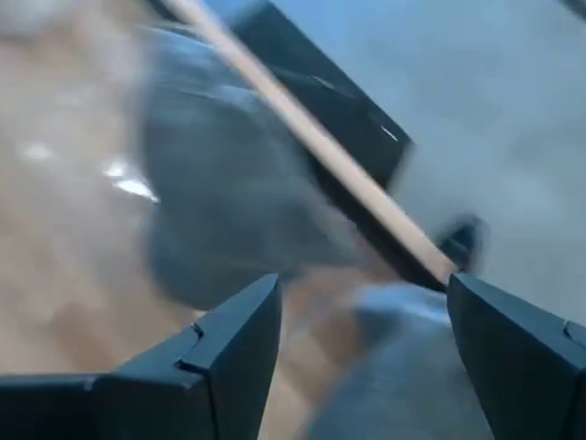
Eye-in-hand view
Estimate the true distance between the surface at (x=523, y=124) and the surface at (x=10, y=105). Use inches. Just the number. 54.0
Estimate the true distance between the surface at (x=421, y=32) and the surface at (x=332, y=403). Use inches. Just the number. 55.0
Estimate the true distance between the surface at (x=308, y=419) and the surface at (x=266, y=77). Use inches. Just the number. 13.1
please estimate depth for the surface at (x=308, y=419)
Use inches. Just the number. 13.5
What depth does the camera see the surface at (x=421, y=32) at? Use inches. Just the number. 53.9
